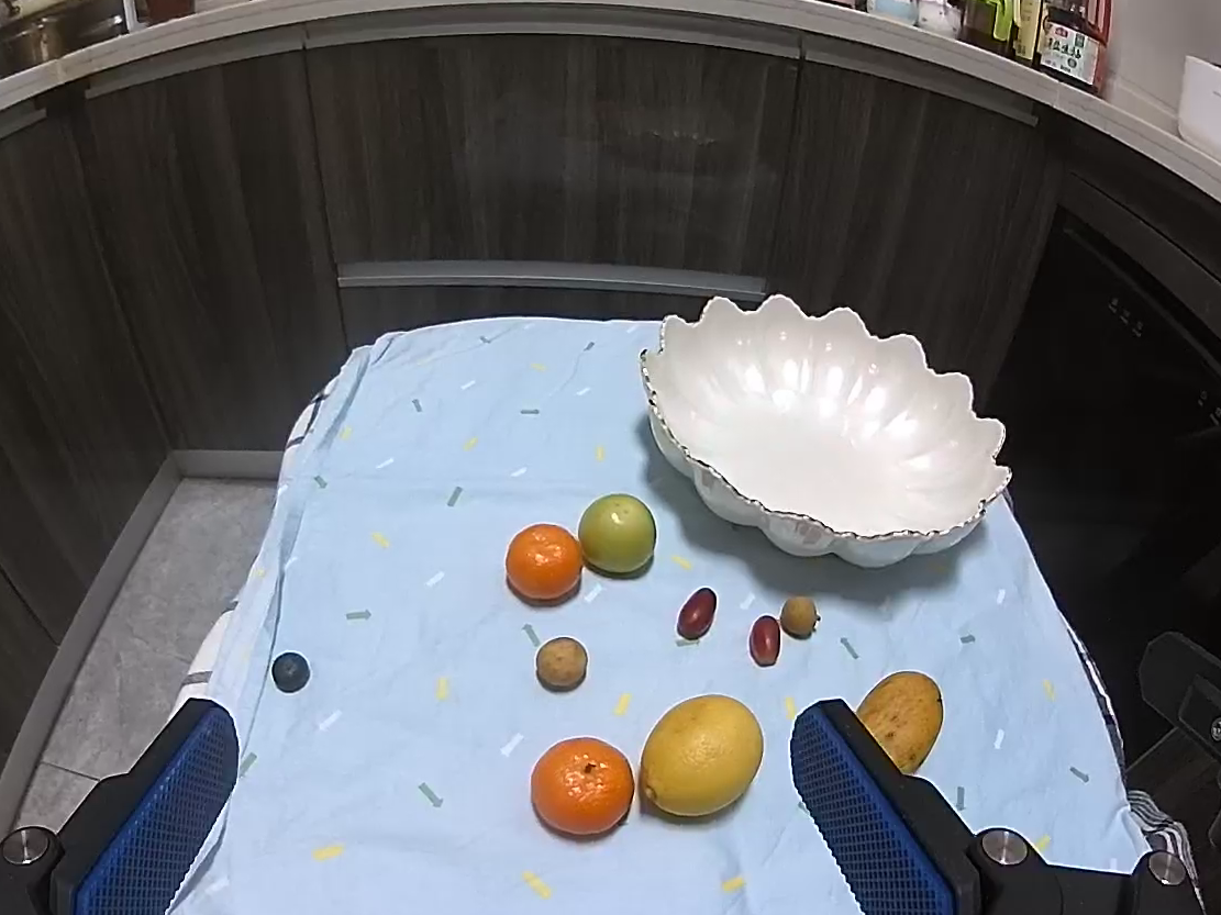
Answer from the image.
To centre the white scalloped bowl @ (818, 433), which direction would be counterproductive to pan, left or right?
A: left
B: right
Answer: A
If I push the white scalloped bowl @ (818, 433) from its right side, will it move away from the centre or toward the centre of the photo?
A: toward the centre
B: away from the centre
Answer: A
